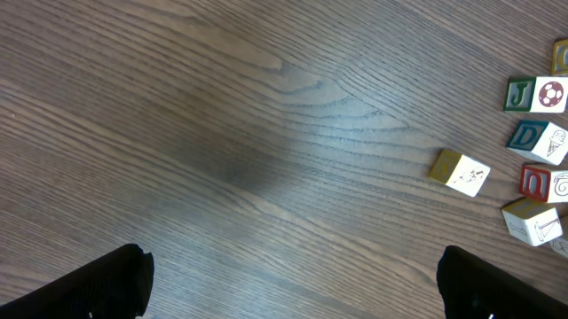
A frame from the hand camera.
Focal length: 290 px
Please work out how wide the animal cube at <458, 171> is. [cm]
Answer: 2.8
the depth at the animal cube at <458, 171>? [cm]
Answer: 25.0
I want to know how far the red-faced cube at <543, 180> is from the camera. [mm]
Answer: 264
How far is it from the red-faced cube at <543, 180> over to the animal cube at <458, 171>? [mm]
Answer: 90
